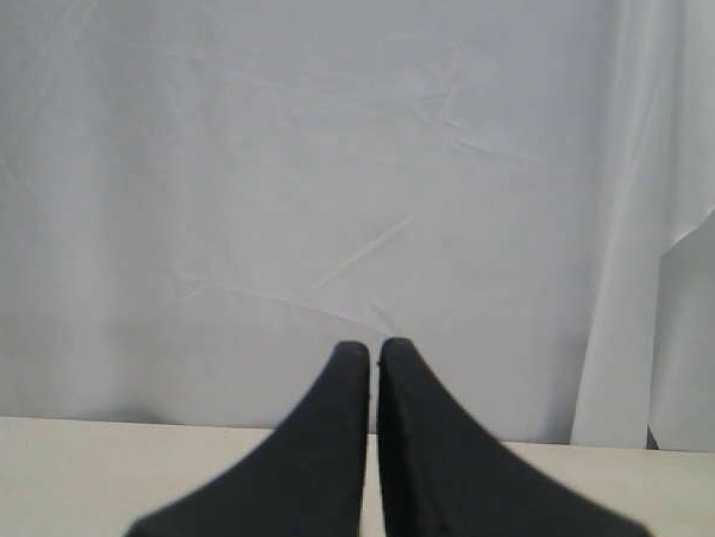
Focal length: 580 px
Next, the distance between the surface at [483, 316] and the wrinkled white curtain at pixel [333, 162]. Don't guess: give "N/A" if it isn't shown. 272 mm
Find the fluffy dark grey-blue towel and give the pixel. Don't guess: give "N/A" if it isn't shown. N/A
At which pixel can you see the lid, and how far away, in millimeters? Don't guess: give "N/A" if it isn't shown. N/A
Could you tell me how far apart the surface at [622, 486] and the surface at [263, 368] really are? 440 mm
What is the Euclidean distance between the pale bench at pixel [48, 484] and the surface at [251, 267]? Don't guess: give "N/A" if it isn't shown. 314 mm
